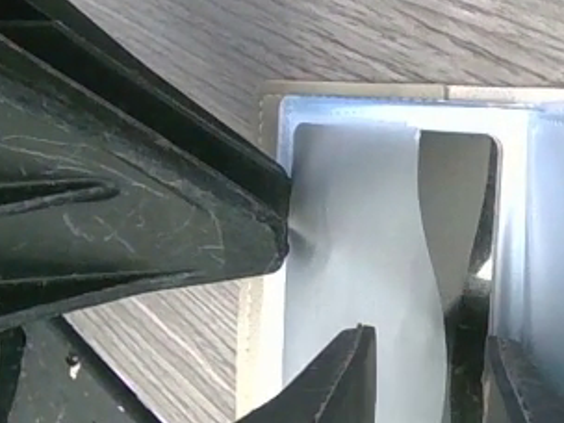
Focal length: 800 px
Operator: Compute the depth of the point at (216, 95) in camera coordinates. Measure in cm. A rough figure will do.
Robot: It's 22cm away.
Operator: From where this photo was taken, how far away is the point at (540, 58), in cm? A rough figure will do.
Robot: Approximately 14cm.
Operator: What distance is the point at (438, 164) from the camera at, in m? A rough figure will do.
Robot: It's 0.15m away.
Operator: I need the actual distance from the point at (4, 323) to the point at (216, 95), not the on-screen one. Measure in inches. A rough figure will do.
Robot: Best guess: 3in.
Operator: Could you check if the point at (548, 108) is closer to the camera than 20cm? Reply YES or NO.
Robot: YES
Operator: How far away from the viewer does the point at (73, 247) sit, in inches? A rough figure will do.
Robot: Its depth is about 7in.
